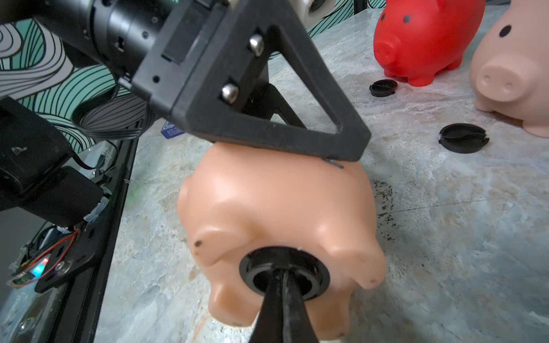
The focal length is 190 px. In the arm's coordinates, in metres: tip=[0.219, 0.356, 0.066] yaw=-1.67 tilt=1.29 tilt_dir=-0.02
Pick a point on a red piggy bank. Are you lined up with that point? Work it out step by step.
Red piggy bank: at (426, 31)
Going straight down, the gripper lands at: (280, 279)
Offset right in the picture ≈ 0.167 m
Offset up in the picture ≈ 0.212 m
Picture right, in the arm's axes = (cos(yaw), sin(yaw)) = (cos(-1.67), sin(-1.67)) = (-0.099, -0.995)
Picture up, in the arm's axes = (-sin(yaw), cos(yaw)) = (0.995, -0.099)
Move = offset right × picture right + offset up × picture up = 0.167 × (-0.099, -0.995) + 0.212 × (0.995, -0.099) = (0.194, -0.187) m
New position = tip + move = (0.219, 0.356) + (0.194, -0.187) = (0.413, 0.169) m
Length of the move = √(0.194² + (-0.187)²) = 0.269 m
Lined up (within 0.02 m)? 0.269 ≥ 0.02, so no
